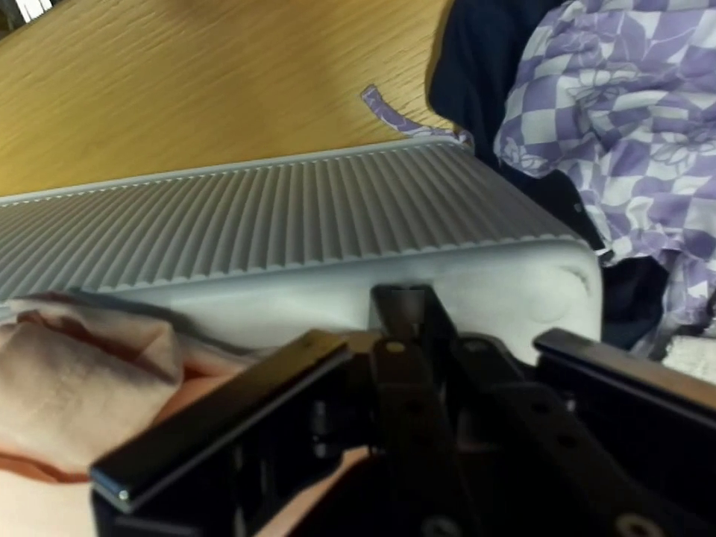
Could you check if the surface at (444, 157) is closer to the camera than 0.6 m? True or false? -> True.
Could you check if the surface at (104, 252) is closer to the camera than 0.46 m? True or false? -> True.
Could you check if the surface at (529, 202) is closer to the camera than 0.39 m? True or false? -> True.
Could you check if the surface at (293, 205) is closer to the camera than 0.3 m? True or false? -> True.
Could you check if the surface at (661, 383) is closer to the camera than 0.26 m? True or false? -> True.
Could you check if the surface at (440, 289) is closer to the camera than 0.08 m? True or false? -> False.
